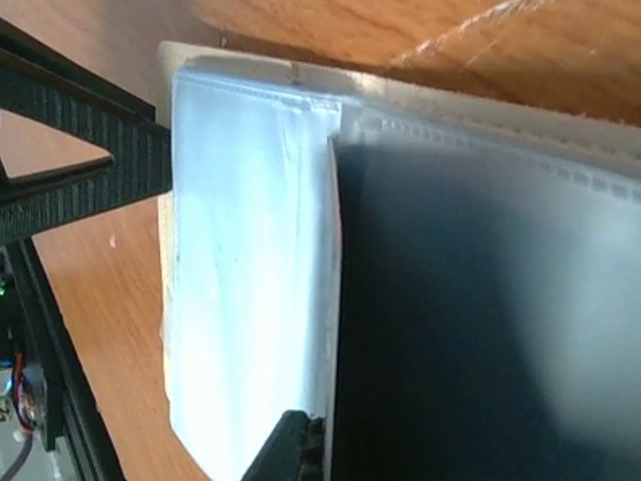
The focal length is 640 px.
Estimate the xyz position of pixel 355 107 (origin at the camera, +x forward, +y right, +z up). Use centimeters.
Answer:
(10.4, 0.6, 2.2)

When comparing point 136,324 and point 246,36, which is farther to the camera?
point 136,324

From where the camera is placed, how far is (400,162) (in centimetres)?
9.6

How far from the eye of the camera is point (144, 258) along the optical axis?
0.216 metres

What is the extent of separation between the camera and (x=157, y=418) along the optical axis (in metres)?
0.224

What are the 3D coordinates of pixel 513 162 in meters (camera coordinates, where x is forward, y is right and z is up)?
(0.079, 0.024, 0.010)

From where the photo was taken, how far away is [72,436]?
1.227 ft

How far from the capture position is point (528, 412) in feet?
0.265

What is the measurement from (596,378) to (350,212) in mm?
47

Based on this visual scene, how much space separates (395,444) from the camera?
0.338ft

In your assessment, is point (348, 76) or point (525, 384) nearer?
point (525, 384)

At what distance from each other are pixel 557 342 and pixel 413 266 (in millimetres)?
26

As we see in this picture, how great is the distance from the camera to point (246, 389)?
138 mm

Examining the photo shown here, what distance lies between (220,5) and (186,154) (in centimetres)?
3.6

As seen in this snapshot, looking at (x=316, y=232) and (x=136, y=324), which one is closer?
(x=316, y=232)

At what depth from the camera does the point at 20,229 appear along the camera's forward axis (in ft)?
0.490

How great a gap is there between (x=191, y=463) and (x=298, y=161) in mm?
125

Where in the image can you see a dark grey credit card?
[502,386]
